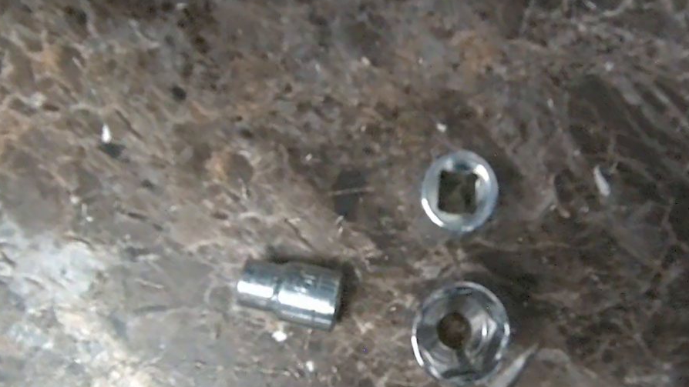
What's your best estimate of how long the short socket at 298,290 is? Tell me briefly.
The real-world length of the short socket at 298,290 comes to approximately 0.019 m.
